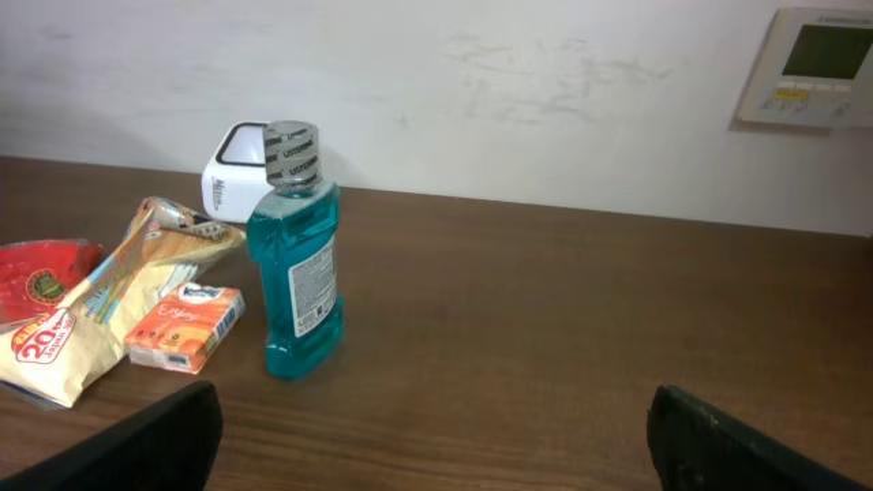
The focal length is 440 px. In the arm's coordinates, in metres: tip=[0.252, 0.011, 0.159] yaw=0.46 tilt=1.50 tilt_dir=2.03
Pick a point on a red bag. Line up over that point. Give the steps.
Red bag: pixel (44, 265)
Going straight down, the gripper lands: below the image
Error right in the image ≈ -0.286 m
Error up in the image ≈ 0.211 m
Image right, in the arm's axes = (cos(yaw), sin(yaw)) = (cos(0.46), sin(0.46)) = (0.896, 0.444)
Image up, in the arm's axes = (-sin(yaw), cos(yaw)) = (-0.444, 0.896)
Move = error right × image right + error up × image up = -0.286 × (0.896, 0.444) + 0.211 × (-0.444, 0.896) = (-0.350, 0.062) m
Goal = tip + move = (0.252, 0.011) + (-0.350, 0.062) = (-0.098, 0.073) m
Distance to move = √((-0.350)² + 0.062²) = 0.355 m
Lined up already (within 0.02 m)? 0.355 ≥ 0.02, so no
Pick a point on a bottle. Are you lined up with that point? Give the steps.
Bottle: pixel (295, 217)
Going straight down, the gripper lands: below the image
Error right in the image ≈ -0.080 m
Error up in the image ≈ 0.170 m
Image right, in the arm's axes = (cos(yaw), sin(yaw)) = (cos(0.46), sin(0.46)) = (0.896, 0.444)
Image up, in the arm's axes = (-sin(yaw), cos(yaw)) = (-0.444, 0.896)
Move = error right × image right + error up × image up = -0.080 × (0.896, 0.444) + 0.170 × (-0.444, 0.896) = (-0.147, 0.117) m
Goal = tip + move = (0.252, 0.011) + (-0.147, 0.117) = (0.105, 0.128) m
Distance to move = √((-0.147)² + 0.117²) = 0.188 m
Lined up (within 0.02 m)? 0.188 ≥ 0.02, so no
